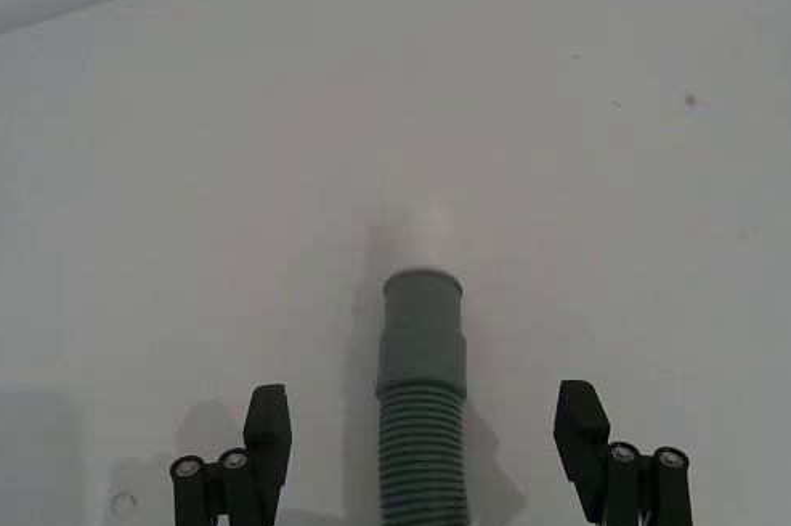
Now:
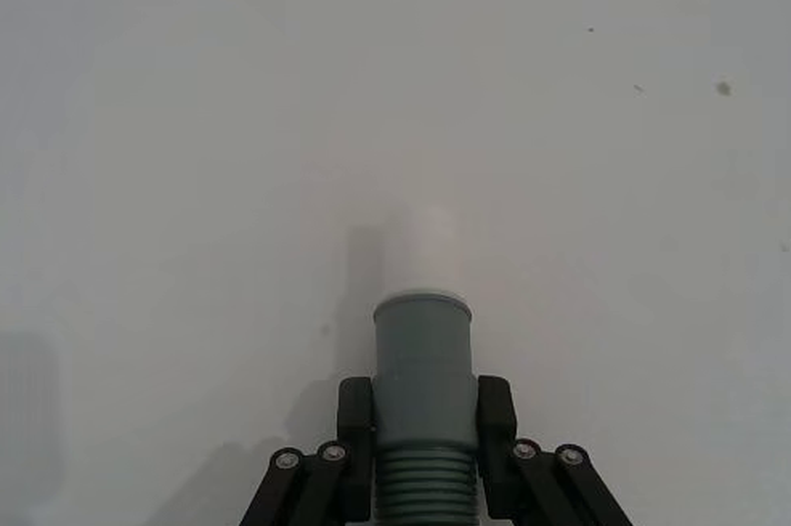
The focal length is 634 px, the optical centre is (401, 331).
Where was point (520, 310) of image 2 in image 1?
[507, 294]
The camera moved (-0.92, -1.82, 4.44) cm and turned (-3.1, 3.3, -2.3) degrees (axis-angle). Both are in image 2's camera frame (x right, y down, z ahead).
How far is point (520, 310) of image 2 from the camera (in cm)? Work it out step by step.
In image 1: (507, 294)
Lens distortion: small
Without the rotation = (507, 294) rotated by (3.1, -3.3, 2.3) degrees = (472, 263)
Parallax in x = 472 − 520 = -48 px
Pixels from centre = 472 − 401 = 71 px
Depth = (focal length × move right − pixels from centre × move ahead) ÷ parallax = (634 × (-0.92) − 71 × 4.44) ÷ (-48) = (-583.28 − 315.24) ÷ (-48) = -898.52 ÷ (-48) = 18.7 cm
